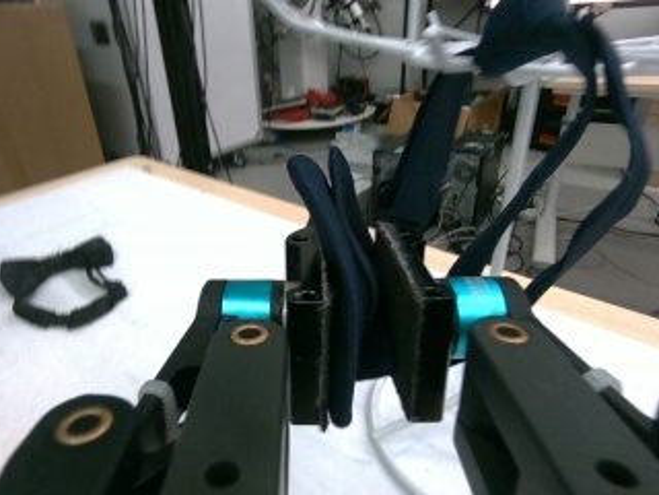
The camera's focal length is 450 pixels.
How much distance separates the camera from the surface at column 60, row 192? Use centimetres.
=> 60.4 cm.
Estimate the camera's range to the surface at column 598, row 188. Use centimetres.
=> 219.8 cm.
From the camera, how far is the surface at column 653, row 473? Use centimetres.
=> 4.5 cm.
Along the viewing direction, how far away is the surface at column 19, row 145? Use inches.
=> 66.8 in.
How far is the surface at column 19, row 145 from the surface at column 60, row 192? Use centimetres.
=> 142.6 cm.
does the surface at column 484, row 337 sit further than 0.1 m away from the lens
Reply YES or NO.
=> NO.
